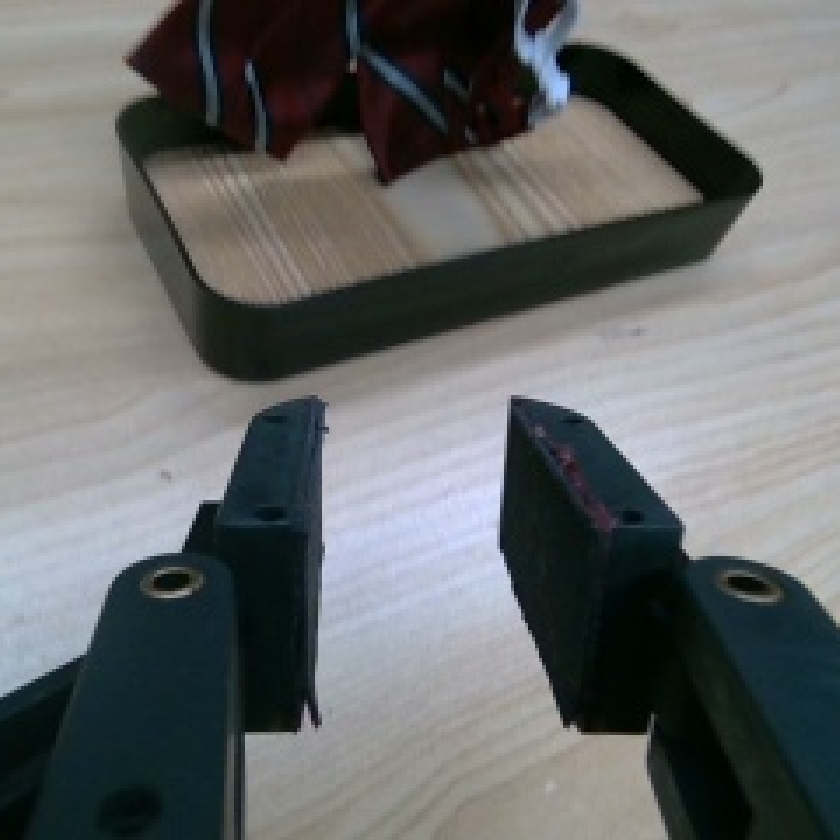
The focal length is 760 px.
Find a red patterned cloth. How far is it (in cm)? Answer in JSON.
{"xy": [246, 61], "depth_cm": 21.1}
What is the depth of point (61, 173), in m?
0.250
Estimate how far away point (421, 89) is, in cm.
24.7
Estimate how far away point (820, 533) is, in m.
0.205
